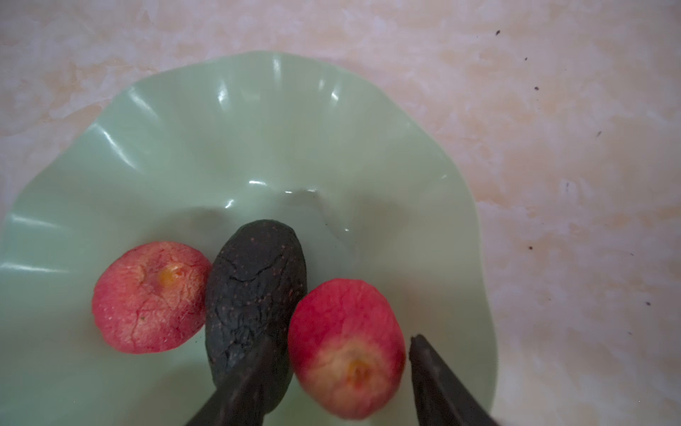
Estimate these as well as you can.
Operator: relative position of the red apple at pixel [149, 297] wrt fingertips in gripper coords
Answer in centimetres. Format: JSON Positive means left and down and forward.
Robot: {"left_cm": 8.6, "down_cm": -0.5, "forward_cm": 2.2}
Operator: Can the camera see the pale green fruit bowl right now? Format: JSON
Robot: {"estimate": true}
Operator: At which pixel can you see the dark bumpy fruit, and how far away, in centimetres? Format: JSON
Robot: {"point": [254, 288], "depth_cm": 11.1}
